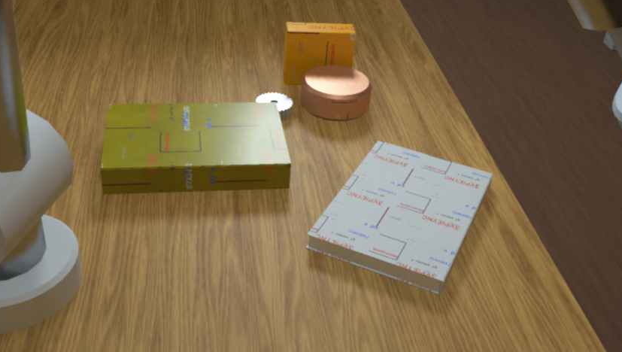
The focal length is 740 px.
Which is closer: the box at 316,48, point 42,136? Answer: Point 42,136 is nearer the lens.
For point 597,177 and point 261,121, which is farther from the camera? Answer: It would be point 597,177.
Give me the range from the camera to the book at 193,148. No need to be exact. Answer: Roughly 75 centimetres.
Would you say the can at 335,92 sits under 200 centimetres away from the camera? Answer: Yes.
Estimate the distance between the camera and point 270,34. No need to be exact. Answer: The depth is 107 centimetres.
Report the depth value at point 171,158. No need to be exact. Answer: I'd estimate 73 centimetres.
depth from camera for point 371,197
No need to be exact. Answer: 73 centimetres from the camera.
